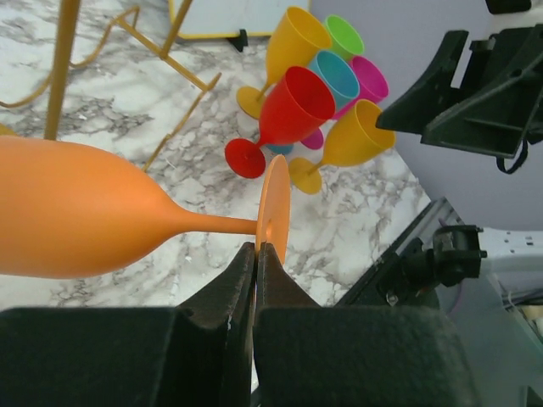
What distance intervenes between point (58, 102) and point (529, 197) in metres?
0.878

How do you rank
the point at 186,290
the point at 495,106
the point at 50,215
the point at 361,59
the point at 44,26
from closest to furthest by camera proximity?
the point at 50,215
the point at 495,106
the point at 186,290
the point at 44,26
the point at 361,59

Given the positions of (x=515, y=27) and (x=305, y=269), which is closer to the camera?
(x=515, y=27)

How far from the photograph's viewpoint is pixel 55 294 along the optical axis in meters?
0.327

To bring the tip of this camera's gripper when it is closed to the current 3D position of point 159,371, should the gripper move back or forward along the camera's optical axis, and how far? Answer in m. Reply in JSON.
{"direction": "back", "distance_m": 0.117}

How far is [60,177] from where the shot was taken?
13.8 cm

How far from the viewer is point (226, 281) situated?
0.318 ft

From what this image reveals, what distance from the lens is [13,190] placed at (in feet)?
0.436

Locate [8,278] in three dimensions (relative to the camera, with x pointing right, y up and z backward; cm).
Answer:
(-25.2, -6.7, -31.1)

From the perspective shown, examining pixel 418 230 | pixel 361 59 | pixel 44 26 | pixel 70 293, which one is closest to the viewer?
pixel 70 293

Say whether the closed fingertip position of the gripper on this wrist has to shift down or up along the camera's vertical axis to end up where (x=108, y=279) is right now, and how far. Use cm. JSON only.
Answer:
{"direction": "down", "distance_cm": 5.9}

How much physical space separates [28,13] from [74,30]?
1.096ft

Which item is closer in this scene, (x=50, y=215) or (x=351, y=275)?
(x=50, y=215)

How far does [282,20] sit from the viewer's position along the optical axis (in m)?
0.480

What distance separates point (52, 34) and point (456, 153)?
81.8 centimetres

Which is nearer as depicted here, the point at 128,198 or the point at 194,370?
the point at 194,370

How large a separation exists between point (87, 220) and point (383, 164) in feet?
2.368

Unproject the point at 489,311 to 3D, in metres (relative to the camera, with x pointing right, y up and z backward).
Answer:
(0.493, -0.239, -0.754)

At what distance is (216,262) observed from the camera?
0.437m

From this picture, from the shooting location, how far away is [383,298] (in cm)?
58.1

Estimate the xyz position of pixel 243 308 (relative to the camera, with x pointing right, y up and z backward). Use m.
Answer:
(-0.007, -0.024, -0.079)

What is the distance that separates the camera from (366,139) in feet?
1.506

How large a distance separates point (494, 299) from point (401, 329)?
36.96 inches

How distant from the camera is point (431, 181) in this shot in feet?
2.798

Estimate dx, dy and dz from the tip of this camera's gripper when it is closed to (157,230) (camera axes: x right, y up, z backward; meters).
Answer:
(-0.046, 0.009, -0.001)

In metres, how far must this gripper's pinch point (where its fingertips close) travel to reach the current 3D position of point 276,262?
0.034

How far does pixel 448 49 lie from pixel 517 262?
36.2cm
